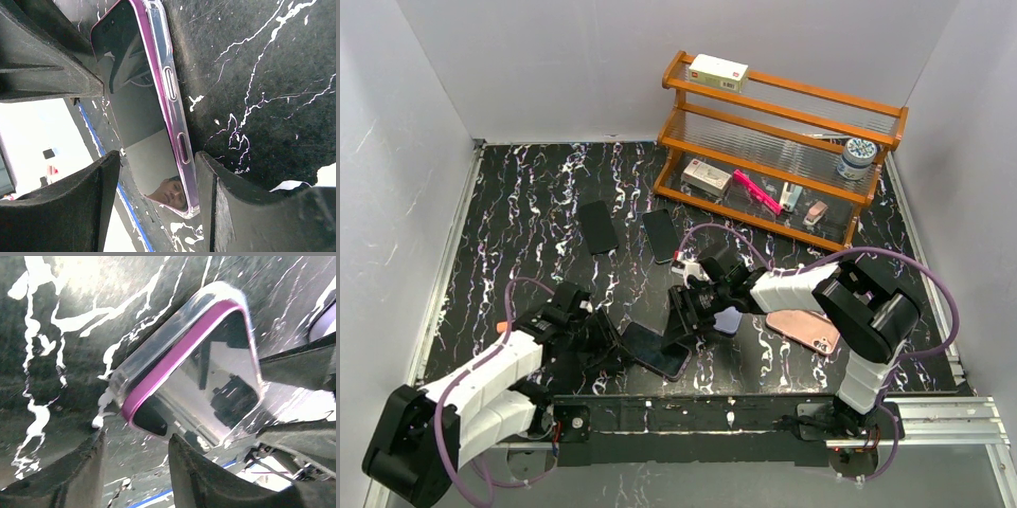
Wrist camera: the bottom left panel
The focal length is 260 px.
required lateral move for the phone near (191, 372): Right
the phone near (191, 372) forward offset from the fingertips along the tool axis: 0.7 centimeters
